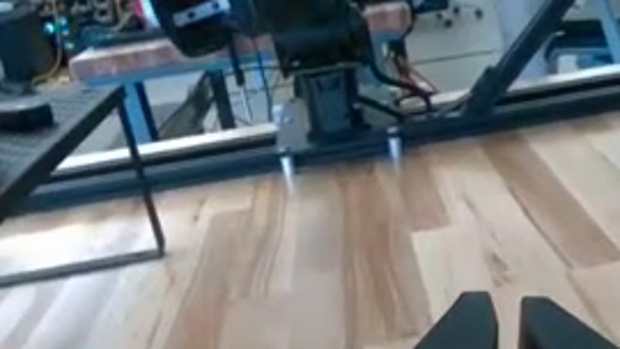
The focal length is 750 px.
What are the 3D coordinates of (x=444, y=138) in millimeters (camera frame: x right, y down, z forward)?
(136, -36, 742)

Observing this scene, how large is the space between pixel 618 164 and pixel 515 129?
0.14 meters

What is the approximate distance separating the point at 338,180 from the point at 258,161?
0.10 meters

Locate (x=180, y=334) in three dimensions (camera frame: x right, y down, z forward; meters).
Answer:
(-0.084, 0.106, 0.509)

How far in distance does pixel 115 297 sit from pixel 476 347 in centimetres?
52.4

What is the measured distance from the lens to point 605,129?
2.250 ft

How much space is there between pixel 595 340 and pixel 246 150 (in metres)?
0.72

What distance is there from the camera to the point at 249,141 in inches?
31.31

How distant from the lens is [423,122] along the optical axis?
0.75 m

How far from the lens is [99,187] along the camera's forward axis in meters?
0.78

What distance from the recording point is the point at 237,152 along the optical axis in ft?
2.58

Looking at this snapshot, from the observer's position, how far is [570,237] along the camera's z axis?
51.1 cm

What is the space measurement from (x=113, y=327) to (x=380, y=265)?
0.19m

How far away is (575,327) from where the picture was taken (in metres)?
0.09

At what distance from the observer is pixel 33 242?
0.71m

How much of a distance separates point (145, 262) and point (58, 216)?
174mm

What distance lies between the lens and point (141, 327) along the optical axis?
20.87 inches

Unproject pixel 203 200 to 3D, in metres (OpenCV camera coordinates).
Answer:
(-0.096, 0.025, 0.717)
